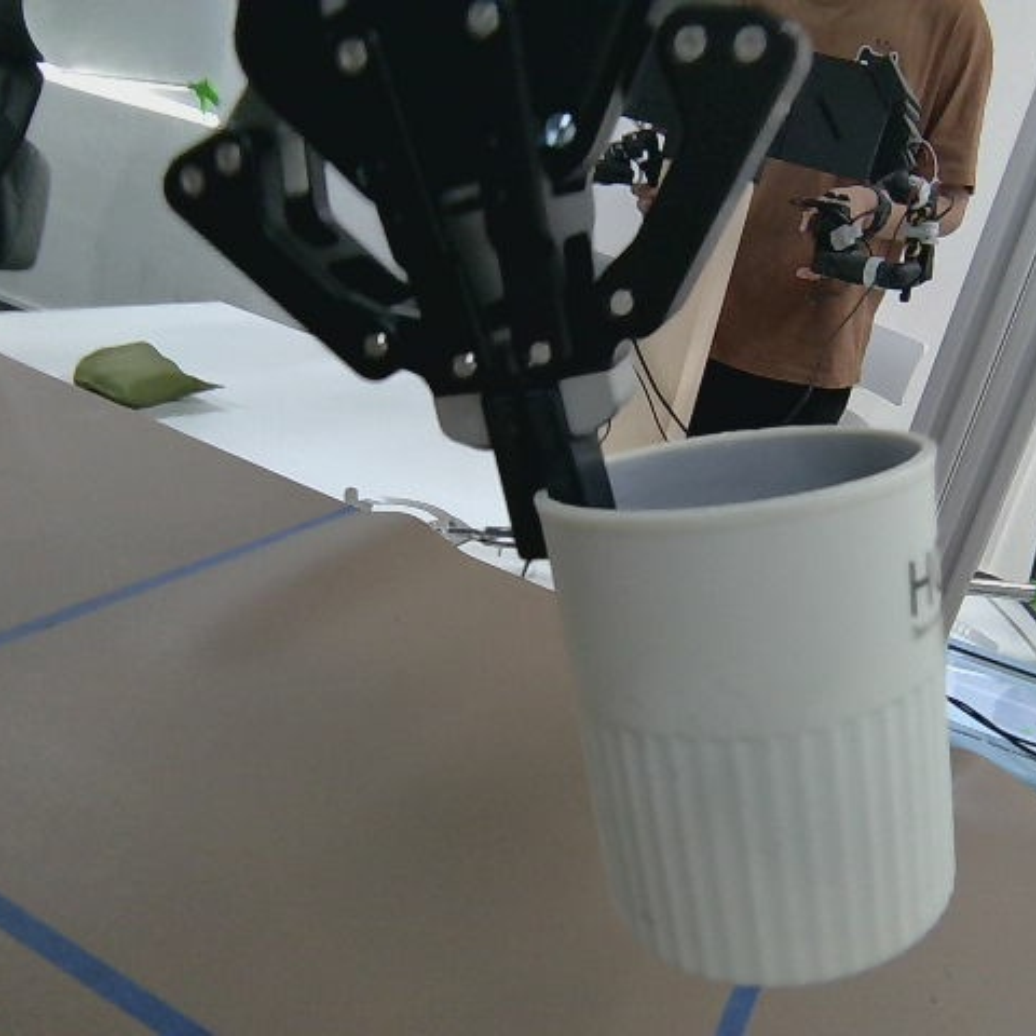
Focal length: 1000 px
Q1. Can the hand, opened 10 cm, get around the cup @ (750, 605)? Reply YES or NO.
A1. YES

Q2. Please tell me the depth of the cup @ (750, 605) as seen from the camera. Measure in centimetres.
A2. Around 17 cm.

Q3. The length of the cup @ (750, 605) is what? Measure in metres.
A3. Around 0.12 m long.

